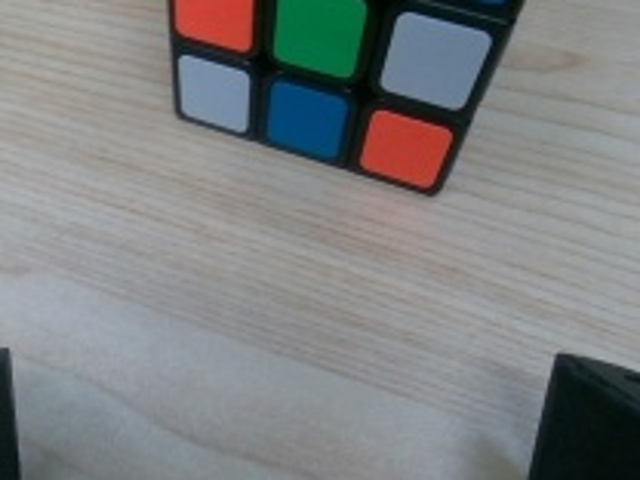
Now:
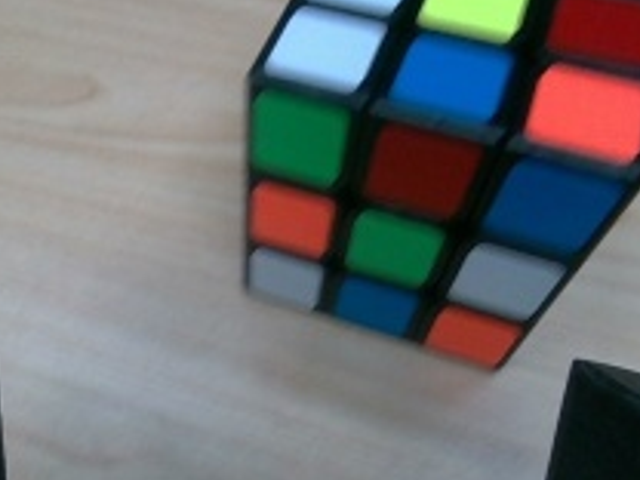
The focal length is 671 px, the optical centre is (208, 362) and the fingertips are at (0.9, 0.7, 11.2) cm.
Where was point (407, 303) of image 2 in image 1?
[338, 108]
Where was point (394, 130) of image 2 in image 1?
out of view
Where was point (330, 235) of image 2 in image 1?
[255, 17]
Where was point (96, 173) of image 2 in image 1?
[29, 9]
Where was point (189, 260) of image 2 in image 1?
[121, 90]
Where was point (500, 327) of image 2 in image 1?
[432, 132]
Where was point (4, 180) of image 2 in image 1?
out of view
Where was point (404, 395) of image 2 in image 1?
[336, 217]
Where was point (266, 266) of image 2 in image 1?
[193, 75]
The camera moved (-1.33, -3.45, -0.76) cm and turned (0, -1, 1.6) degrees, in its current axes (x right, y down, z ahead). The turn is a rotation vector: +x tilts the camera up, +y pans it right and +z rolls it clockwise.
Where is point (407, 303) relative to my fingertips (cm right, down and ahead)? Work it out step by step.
Same point in image 1: (338, 108)
Lens distortion: small
Without the rotation = (338, 108) rotated by (0, 1, -1.6) degrees = (343, 103)
Parallax in y = 103 - 303 = -200 px
Pixels from centre = 103 - 362 = -259 px
Depth = (focal length * move down - pixels from centre * move ahead) / parallax = (671 * (-3.45) - (-259) * (-0.76)) / (-200) = (-2314.95 - 196.84) / (-200) = -2511.79 / (-200) = 12.6 cm
Right of the camera = (x - centre x) * depth / focal length = (407 - 208) * 12.6 / 671 = 3.7 cm
Down from the camera = (y - centre y) * depth / focal length = (303 - 362) * 12.6 / 671 = -1.1 cm
Offset = (right, down, depth) - fingertips = (3.7, -1.1, 12.6) - (0.9, 0.7, 11.2) = (2.8, -1.8, 1.4) cm
Would closing now pinch that exact spot? no
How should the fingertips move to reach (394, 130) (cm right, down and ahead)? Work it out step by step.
Same point in image 1: out of view, so can't triangulate
Estimated depth ~ 9.5 cm
Right of the camera = (x - centre x) * depth / focal length = (394 - 208) * 9.5 / 671 = 2.6 cm
Down from the camera = (y - centre y) * depth / focal length = (130 - 362) * 9.5 / 671 = -3.3 cm
Offset = (right, down, depth) - fingertips = (2.6, -3.3, 9.5) - (0.9, 0.7, 11.2) = (1.7, -4.0, -1.7) cm
Would closing now pinch that exact spot? no
